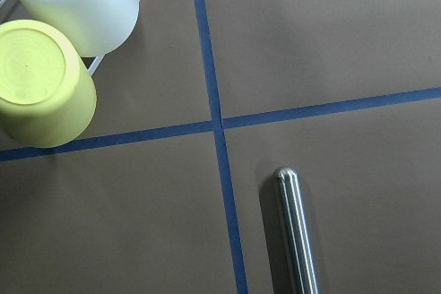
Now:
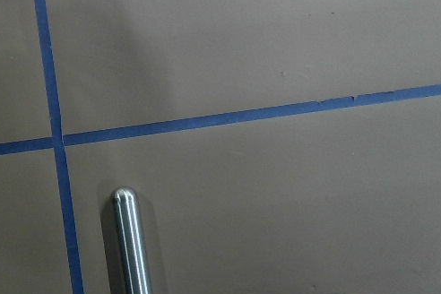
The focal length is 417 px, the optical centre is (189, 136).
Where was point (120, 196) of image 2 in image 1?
[284, 175]
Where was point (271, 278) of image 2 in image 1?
[424, 255]
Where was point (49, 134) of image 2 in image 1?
[209, 118]
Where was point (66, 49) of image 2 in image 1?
[224, 38]
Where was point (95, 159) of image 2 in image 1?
[253, 142]
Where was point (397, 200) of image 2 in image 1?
out of view
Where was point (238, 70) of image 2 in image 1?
[388, 55]
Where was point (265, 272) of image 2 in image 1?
[418, 249]
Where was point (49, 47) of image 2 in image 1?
[208, 35]
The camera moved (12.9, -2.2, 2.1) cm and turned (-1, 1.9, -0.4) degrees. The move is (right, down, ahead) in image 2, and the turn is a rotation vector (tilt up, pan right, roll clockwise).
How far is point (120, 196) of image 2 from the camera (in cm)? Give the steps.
Same point in image 1: (284, 175)
Lens distortion: small
Without the rotation = (284, 175) rotated by (1, -1.9, 0.4) degrees = (269, 168)
Parallax in x = 269 - 120 = 149 px
Pixels from centre = 269 - 189 = 80 px
Depth = (focal length * move right - pixels from centre * move ahead) / parallax = (417 * 12.9 - 80 * 2.1) / 149 = (5379.3 - 168) / 149 = 5211.3 / 149 = 35.0 cm
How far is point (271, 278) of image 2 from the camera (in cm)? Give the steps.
Same point in image 1: (424, 255)
Lens distortion: small
Without the rotation = (424, 255) rotated by (1, -1.9, 0.4) degrees = (404, 247)
Parallax in x = 404 - 271 = 133 px
Pixels from centre = 404 - 189 = 215 px
Depth = (focal length * move right - pixels from centre * move ahead) / parallax = (417 * 12.9 - 215 * 2.1) / 133 = (5379.3 - 451.5) / 133 = 4927.8 / 133 = 37.1 cm
